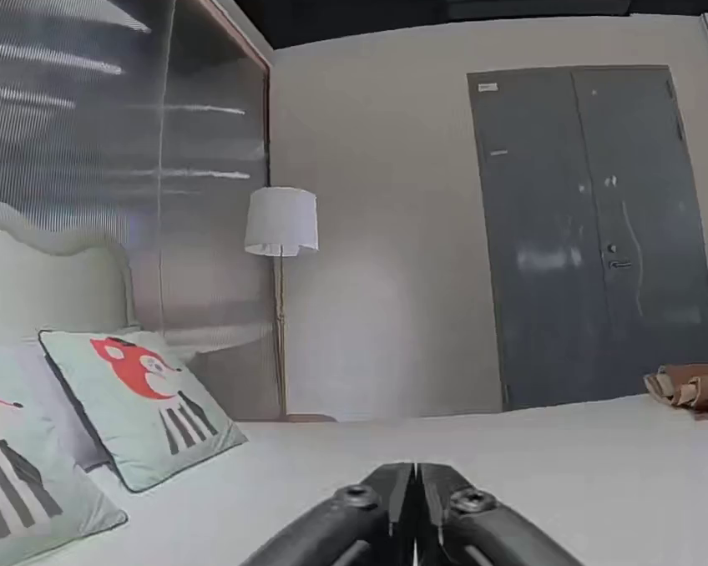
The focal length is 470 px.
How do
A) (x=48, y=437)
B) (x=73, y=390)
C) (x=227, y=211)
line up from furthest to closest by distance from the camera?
(x=227, y=211), (x=73, y=390), (x=48, y=437)

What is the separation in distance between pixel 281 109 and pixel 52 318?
2.451 m

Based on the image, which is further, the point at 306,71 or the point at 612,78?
the point at 306,71

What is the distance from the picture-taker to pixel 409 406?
288.4 cm

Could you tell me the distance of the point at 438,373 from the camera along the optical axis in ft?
9.391

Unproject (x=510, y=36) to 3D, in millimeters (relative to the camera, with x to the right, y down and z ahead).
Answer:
(1043, -1723, 2878)

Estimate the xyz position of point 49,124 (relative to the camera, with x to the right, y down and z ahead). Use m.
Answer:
(-1.006, -0.493, 1.304)

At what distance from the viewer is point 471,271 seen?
2858 millimetres

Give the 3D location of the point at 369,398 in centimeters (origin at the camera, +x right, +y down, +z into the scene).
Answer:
(8.7, 72.6, 293.4)

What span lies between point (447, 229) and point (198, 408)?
7.033ft

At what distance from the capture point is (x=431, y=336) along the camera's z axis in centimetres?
288.4

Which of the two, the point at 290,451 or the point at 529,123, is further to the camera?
the point at 529,123

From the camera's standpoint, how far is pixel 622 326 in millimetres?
2646

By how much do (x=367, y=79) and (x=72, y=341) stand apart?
8.926ft

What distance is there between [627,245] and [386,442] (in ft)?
7.707

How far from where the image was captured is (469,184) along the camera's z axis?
2.890 metres

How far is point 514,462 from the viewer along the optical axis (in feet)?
2.699

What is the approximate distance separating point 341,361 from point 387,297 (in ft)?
1.643

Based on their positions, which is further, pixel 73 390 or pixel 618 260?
pixel 618 260

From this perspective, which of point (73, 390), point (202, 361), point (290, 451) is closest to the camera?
point (73, 390)

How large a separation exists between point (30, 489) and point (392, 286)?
2.527 m

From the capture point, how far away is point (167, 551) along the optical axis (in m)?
0.574

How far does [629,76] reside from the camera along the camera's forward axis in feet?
8.795
